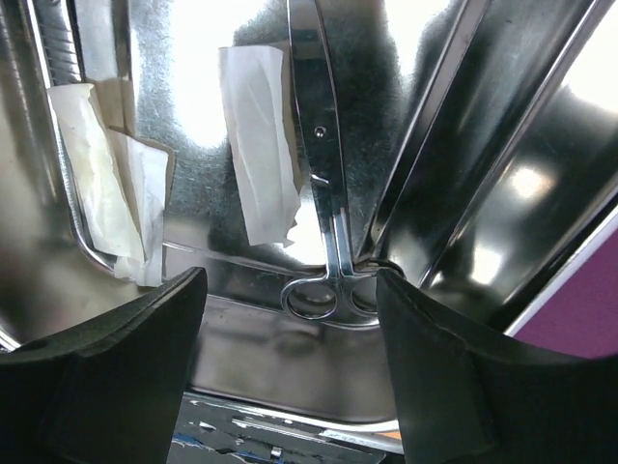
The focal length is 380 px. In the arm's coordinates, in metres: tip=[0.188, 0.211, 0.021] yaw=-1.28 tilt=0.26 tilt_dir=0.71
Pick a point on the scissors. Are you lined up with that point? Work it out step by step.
Scissors: pixel (338, 287)
Spot straight below the gripper: (292, 265)
Offset right in the picture ~ 0.020 m
Offset up in the picture ~ -0.010 m
Picture right, in the arm's axes = (cos(yaw), sin(yaw)) = (cos(-1.28), sin(-1.28)) = (0.287, -0.958)
Picture up, in the arm's axes = (-sin(yaw), cos(yaw)) = (0.958, 0.287)
Move = offset right * picture right + offset up * picture up = 0.020 * (0.287, -0.958) + (-0.010) * (0.958, 0.287) = (-0.004, -0.022) m
Target = tip + move = (0.188, 0.211) + (-0.004, -0.022) = (0.184, 0.189) m
Distance to move = sqrt((-0.004)**2 + (-0.022)**2) = 0.022 m
Lined up (within 0.02 m)? 0.022 >= 0.02, so no
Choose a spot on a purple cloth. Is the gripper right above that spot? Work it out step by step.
Purple cloth: pixel (575, 323)
Spot straight below the gripper: (292, 265)
Offset right in the picture ~ 0.120 m
Offset up in the picture ~ -0.020 m
Picture right, in the arm's axes = (cos(yaw), sin(yaw)) = (cos(-1.28), sin(-1.28)) = (0.287, -0.958)
Picture up, in the arm's axes = (-sin(yaw), cos(yaw)) = (0.958, 0.287)
Move = offset right * picture right + offset up * picture up = 0.120 * (0.287, -0.958) + (-0.020) * (0.958, 0.287) = (0.015, -0.121) m
Target = tip + move = (0.188, 0.211) + (0.015, -0.121) = (0.203, 0.090) m
Distance to move = sqrt(0.015**2 + (-0.121)**2) = 0.122 m
Lined up (within 0.02 m)? 0.122 >= 0.02, so no
